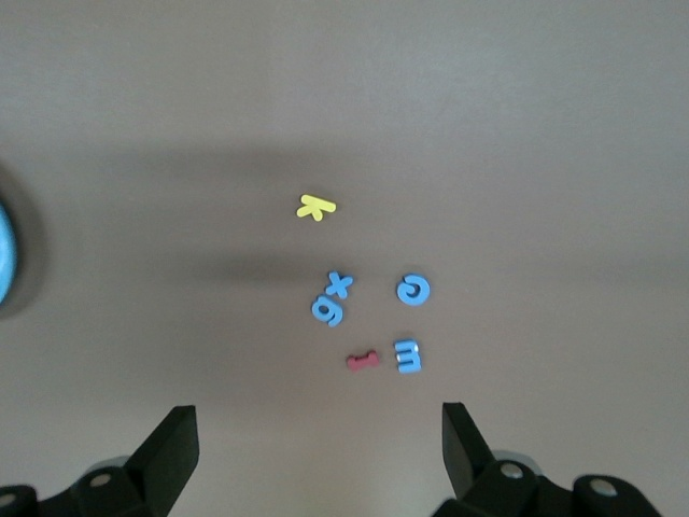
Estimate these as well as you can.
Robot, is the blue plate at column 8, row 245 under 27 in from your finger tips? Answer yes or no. Yes.
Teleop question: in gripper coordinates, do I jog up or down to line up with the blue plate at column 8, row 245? Up.
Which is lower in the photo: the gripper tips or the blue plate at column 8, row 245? The gripper tips.
